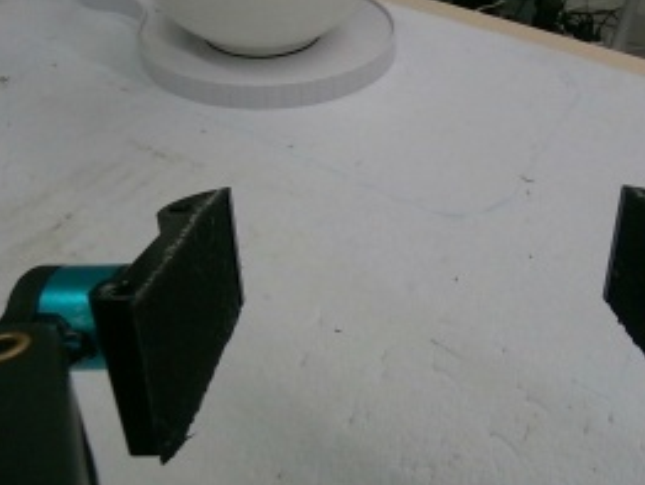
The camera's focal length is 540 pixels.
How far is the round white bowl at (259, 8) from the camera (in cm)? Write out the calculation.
True span ≈ 11.0 cm
Opposite edges: (158, 6), (355, 6)
Apparent span = 355 - 158 = 197 px
Distance from the camera = focal length * true span / apparent span = 540 * 11.0 / 197 = 30.2 cm
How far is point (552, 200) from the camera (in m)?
0.261
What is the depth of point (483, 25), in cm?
40.8
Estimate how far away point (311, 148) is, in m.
0.281
